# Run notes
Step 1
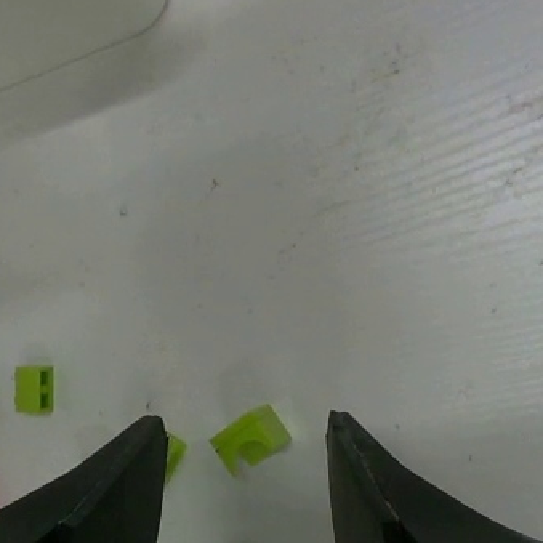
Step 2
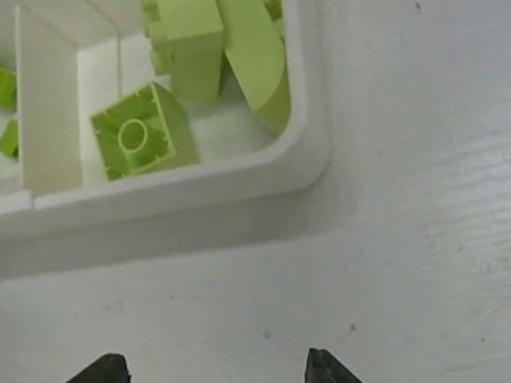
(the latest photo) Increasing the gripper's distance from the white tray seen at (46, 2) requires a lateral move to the right.
